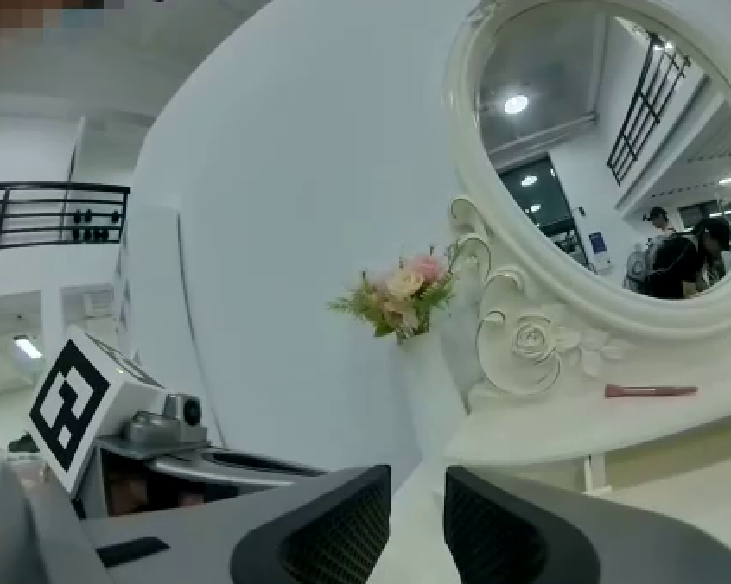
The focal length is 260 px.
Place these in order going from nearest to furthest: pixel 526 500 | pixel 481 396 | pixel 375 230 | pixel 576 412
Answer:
1. pixel 526 500
2. pixel 576 412
3. pixel 481 396
4. pixel 375 230

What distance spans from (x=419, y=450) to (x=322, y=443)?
11.90 inches

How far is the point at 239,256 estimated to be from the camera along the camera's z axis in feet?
2.74

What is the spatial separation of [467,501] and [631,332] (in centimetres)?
32.7

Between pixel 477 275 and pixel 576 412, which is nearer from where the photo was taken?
pixel 576 412

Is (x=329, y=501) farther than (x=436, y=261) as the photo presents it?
No

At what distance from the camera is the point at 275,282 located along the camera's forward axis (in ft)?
2.34

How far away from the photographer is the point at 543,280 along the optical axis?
289 millimetres

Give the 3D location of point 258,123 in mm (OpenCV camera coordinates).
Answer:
(-361, -549, 798)

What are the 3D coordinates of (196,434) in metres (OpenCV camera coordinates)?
(-0.119, 0.090, 0.151)

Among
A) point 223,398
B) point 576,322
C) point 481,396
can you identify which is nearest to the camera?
point 576,322

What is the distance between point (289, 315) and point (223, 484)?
1.945 ft

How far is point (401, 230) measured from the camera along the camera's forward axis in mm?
473

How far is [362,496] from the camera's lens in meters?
0.07

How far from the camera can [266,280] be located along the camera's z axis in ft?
2.42

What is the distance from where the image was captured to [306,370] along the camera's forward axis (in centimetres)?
64.8

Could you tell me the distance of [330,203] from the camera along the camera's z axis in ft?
1.92

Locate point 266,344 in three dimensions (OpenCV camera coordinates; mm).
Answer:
(-291, 147, 755)

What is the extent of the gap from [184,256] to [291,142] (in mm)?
836

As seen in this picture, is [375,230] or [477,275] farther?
[375,230]

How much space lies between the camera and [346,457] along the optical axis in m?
0.58

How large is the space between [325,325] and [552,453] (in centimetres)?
50.6

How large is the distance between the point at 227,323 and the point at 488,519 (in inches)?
39.34
